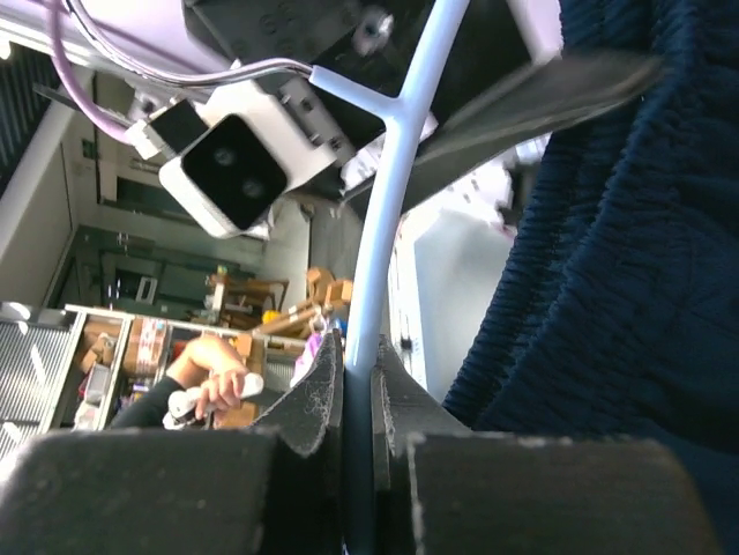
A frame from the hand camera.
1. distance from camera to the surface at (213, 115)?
21.0 cm
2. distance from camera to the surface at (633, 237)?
12.3 cm
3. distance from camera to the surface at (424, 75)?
11.4 cm
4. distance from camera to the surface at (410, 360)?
94.7 cm
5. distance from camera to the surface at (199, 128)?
21.8 cm
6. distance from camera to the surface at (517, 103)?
16.5 cm
